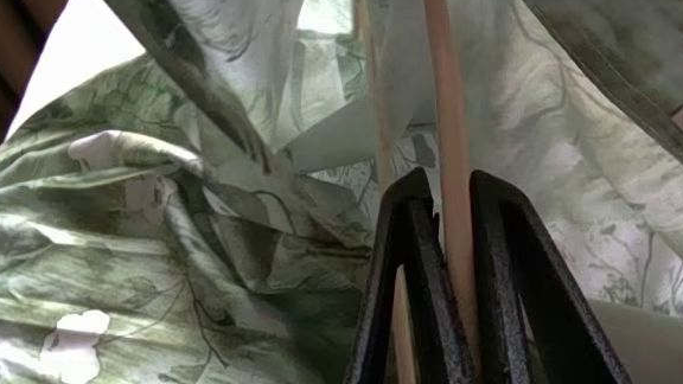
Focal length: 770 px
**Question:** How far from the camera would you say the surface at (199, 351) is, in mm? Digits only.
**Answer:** 378

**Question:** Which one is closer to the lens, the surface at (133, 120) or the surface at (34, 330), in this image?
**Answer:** surface at (34, 330)

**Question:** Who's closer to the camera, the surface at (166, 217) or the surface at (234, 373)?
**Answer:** surface at (234, 373)

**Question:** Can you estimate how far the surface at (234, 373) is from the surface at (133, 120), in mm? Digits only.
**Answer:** 220

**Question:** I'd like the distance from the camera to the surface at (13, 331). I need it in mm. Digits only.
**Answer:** 415

